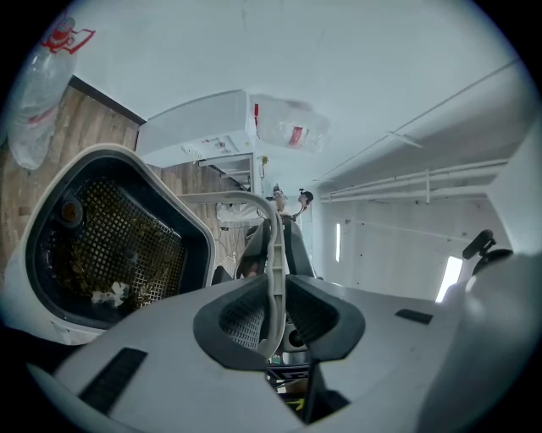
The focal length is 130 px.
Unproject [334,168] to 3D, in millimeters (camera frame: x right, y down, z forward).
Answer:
(1111, -874, 2153)

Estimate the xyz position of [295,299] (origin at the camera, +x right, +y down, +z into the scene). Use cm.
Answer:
(1.6, 6.7, 9.1)

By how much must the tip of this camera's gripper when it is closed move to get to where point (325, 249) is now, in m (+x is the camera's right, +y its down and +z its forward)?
(1.758, 1.101, 4.077)

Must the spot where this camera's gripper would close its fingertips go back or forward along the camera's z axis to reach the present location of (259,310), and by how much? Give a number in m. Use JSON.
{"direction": "back", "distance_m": 0.020}

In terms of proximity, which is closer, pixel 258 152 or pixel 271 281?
pixel 271 281

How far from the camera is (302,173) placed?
8.368 feet

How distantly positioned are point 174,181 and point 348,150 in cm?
199.1

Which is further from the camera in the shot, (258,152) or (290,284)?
(258,152)

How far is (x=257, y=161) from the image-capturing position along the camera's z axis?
1.446 meters

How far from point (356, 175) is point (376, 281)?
2.876m

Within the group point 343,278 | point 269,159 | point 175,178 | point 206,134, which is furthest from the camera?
point 343,278

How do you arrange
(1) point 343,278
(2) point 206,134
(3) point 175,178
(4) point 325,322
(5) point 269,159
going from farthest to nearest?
(1) point 343,278 > (5) point 269,159 > (3) point 175,178 > (2) point 206,134 > (4) point 325,322

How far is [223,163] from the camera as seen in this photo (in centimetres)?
164.8

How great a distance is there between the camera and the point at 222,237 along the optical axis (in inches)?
80.74

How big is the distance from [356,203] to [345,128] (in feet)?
10.770

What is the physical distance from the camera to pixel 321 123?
2.186ft

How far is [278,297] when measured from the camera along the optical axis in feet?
0.327

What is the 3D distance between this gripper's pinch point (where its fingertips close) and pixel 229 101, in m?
0.821

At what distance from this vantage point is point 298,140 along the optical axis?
0.709 meters

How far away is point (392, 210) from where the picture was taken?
2.451 metres

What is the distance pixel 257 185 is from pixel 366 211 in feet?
11.081

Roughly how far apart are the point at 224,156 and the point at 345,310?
161.9cm

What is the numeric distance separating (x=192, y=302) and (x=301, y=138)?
84.7 centimetres

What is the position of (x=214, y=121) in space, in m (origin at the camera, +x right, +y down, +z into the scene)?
(-0.310, -0.490, 0.536)

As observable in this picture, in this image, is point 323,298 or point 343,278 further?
point 343,278

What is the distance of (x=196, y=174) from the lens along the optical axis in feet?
4.427

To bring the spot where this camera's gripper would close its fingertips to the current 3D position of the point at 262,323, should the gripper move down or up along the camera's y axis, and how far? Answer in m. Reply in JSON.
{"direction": "down", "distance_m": 0.040}
